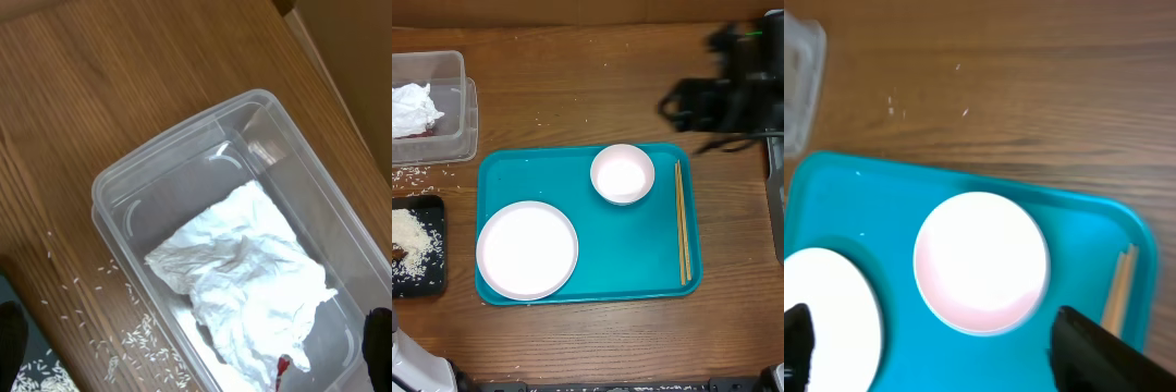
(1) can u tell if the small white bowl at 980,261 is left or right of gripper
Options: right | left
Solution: right
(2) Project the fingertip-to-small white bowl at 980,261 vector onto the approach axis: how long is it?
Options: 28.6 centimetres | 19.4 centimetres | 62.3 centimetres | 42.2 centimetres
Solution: 19.4 centimetres
